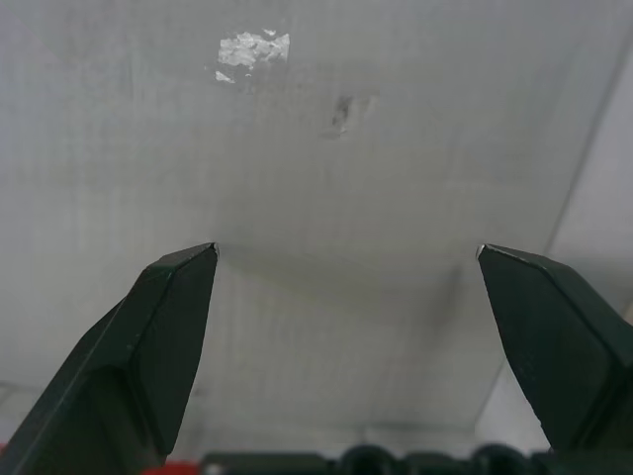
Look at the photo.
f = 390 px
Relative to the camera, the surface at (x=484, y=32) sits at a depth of eighty-six millimetres.
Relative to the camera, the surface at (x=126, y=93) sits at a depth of ninety-two millimetres.
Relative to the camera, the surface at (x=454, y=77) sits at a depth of ninety millimetres.
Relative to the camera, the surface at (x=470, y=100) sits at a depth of ninety-two millimetres.
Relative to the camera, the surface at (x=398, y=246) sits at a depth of one hundred six millimetres.
